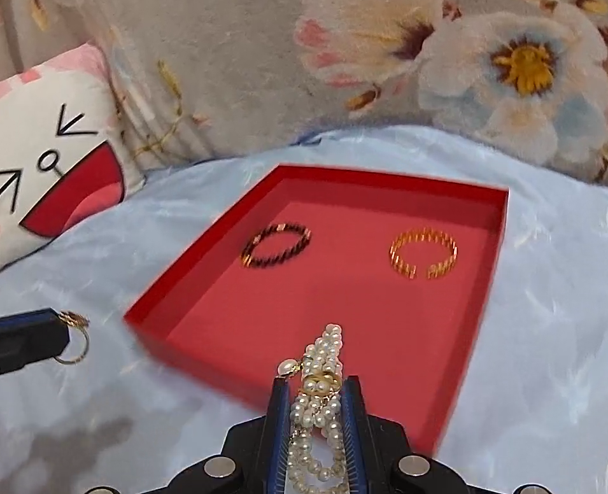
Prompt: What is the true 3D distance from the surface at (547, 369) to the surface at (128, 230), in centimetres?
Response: 49.5 cm

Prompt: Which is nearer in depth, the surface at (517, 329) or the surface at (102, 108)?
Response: the surface at (517, 329)

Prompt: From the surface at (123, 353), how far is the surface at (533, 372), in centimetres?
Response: 32.9 cm

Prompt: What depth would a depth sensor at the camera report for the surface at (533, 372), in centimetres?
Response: 22.9 cm

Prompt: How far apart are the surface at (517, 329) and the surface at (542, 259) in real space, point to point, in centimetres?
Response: 8.4 cm

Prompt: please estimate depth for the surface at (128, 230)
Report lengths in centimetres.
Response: 49.1 cm

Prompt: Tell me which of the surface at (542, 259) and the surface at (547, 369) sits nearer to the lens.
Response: the surface at (547, 369)

